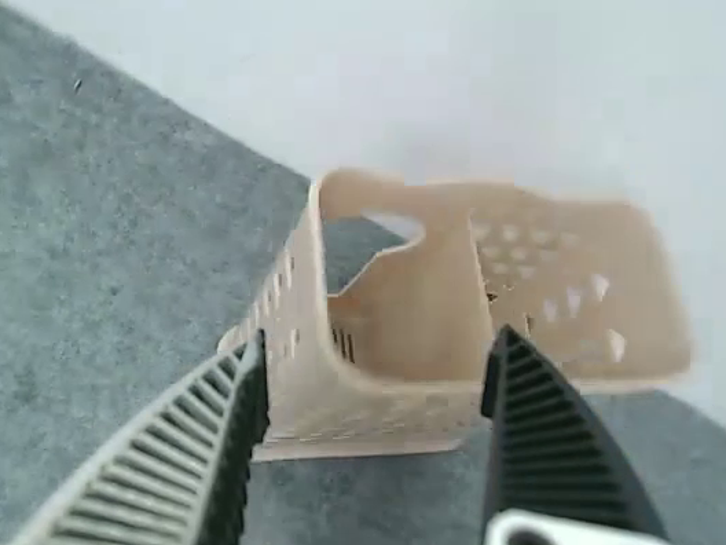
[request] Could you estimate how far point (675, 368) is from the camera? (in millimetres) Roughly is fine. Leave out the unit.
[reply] 240
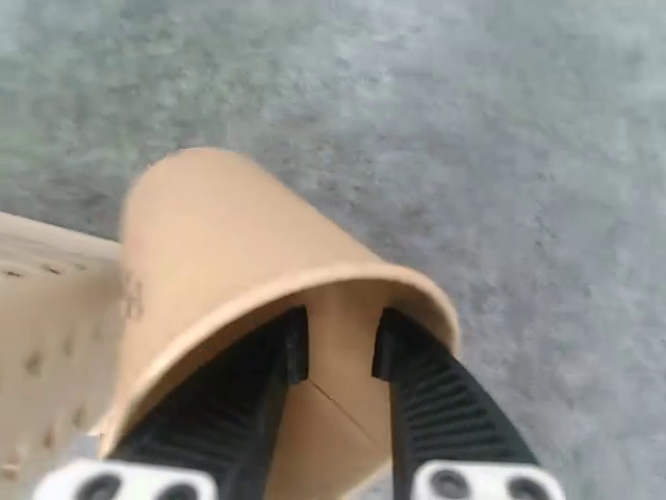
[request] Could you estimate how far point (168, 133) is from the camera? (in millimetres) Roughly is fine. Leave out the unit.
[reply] 176
